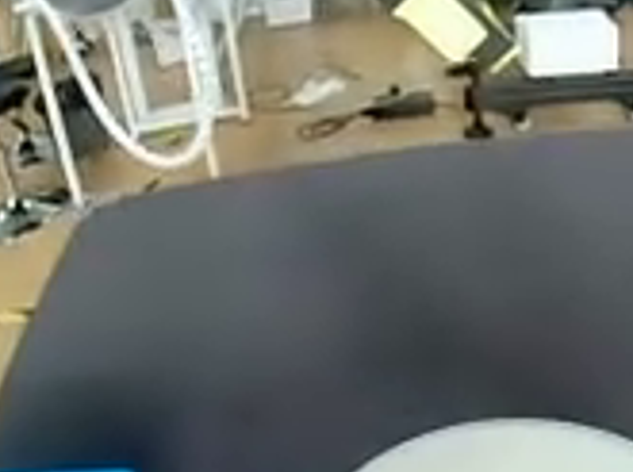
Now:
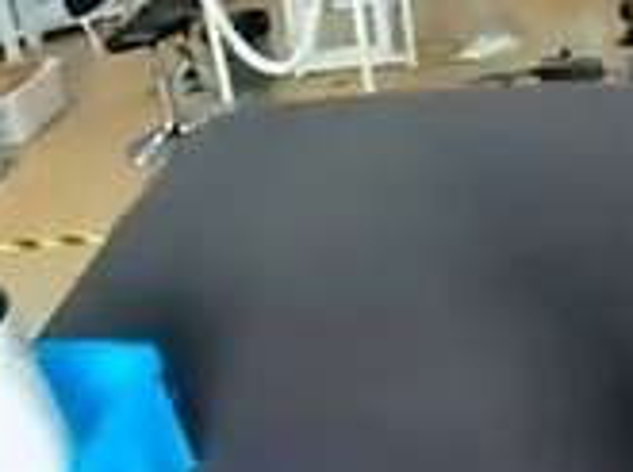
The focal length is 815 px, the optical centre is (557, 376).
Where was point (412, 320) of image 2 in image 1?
[347, 404]
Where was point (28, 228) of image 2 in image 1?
out of view
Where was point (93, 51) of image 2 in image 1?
out of view
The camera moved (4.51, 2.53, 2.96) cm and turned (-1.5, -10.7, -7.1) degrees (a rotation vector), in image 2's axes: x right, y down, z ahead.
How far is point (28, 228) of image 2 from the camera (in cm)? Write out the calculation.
Same point in image 1: out of view, so can't triangulate
Estimated depth ≈ 206.1 cm
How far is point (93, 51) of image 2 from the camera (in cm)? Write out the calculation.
Same point in image 1: out of view, so can't triangulate
Estimated depth ≈ 328.4 cm
